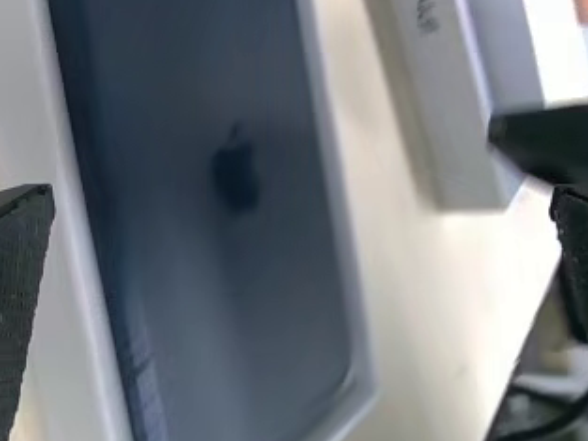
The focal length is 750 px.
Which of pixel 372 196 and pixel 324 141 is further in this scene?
pixel 372 196

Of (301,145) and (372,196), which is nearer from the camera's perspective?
(301,145)

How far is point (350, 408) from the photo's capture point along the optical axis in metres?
0.185

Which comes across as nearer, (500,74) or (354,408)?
(354,408)

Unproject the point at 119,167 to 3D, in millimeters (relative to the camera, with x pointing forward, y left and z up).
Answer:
(119, 29, 9)

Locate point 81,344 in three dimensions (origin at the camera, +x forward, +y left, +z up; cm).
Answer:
(11.4, 3.3, -1.9)

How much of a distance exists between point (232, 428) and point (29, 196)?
0.068 m

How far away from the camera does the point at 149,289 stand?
0.124 metres

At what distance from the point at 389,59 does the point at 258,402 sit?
6.16 inches

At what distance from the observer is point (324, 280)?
17.9cm

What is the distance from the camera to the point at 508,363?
36.9 cm

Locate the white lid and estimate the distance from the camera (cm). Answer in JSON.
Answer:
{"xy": [461, 32], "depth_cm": 27.5}

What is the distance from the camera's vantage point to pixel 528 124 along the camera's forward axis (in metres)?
0.181

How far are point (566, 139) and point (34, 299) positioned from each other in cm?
13.4

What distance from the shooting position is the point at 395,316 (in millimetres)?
260

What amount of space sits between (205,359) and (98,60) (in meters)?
0.057

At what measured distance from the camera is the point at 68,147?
0.110m

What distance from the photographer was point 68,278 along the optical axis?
4.44 inches
